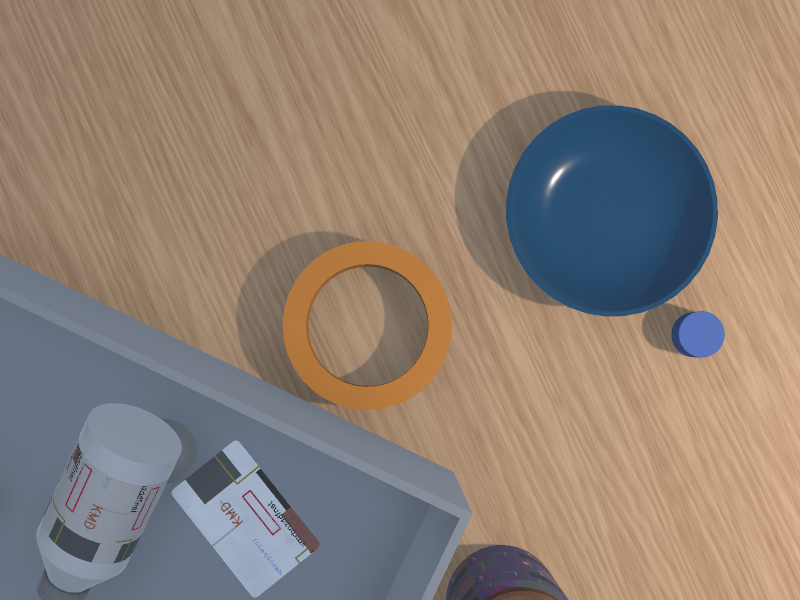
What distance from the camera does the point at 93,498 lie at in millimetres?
745

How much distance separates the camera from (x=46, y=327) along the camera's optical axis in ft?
2.744

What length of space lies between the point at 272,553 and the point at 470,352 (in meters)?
0.178

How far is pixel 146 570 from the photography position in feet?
2.723

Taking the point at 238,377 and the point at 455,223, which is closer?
the point at 238,377

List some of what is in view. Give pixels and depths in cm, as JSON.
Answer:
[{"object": "bottle", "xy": [104, 499], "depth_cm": 74.4}]

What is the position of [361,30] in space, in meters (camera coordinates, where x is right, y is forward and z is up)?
(-0.025, 0.847, 0.173)

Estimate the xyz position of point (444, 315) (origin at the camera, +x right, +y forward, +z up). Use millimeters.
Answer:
(28, 816, -10)

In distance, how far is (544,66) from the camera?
84.6 cm

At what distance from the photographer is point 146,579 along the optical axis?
830 millimetres

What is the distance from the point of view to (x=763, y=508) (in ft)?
2.739

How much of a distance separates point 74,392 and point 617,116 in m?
0.383

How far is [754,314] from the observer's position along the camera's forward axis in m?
0.840

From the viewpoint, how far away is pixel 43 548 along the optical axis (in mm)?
768

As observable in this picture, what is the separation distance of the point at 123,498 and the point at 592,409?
0.296 meters

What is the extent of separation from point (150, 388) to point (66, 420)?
57mm
